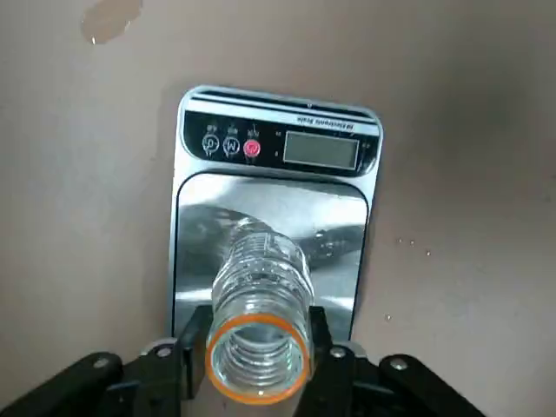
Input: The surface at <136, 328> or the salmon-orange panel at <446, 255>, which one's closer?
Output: no salmon-orange panel in view
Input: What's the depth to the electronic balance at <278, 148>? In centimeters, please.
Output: roughly 24.1 centimetres
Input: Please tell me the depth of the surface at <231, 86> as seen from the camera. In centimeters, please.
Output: roughly 25.1 centimetres
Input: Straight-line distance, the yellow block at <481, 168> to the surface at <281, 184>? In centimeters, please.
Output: not in view
